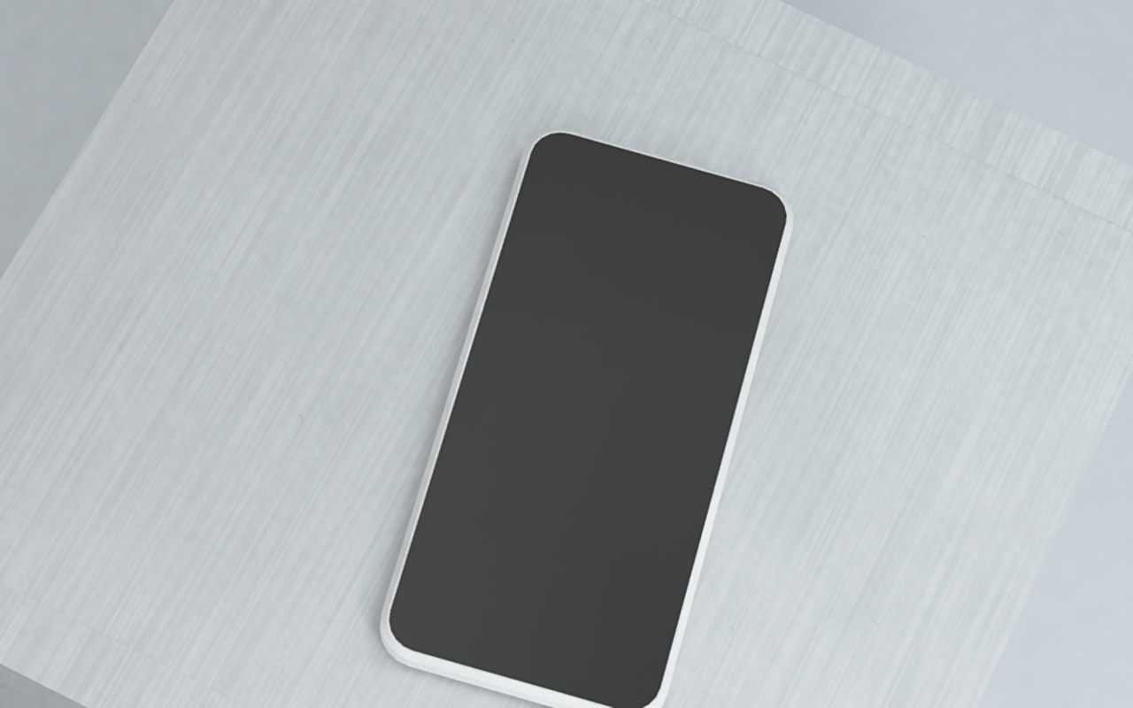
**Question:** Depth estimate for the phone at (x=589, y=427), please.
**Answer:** 32.7 inches

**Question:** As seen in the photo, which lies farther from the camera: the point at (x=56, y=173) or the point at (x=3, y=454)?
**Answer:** the point at (x=56, y=173)

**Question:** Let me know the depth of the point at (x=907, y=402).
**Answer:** 33.5 inches

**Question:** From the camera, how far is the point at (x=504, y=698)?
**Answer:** 31.9 inches

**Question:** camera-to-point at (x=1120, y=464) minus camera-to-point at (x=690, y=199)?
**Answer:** 13.4 inches

